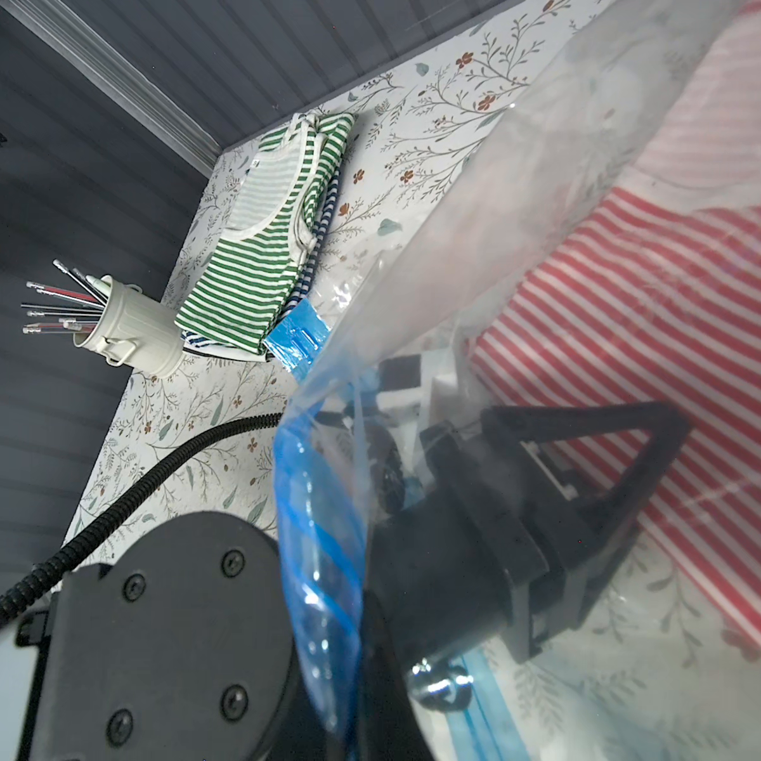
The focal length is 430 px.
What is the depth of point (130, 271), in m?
0.72
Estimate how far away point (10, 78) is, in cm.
59.9
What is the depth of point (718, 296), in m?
0.19
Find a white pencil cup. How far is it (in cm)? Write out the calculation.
Position in the image: (135, 337)
Opposite edges: (118, 365), (152, 299)
Apparent size = sqrt((152 - 118)**2 + (365 - 299)**2) = 74 px
Physical size ~ 8.9 cm
Distance = focal length * physical size / apparent size = 430 * 8.9 / 74 = 51.7 cm
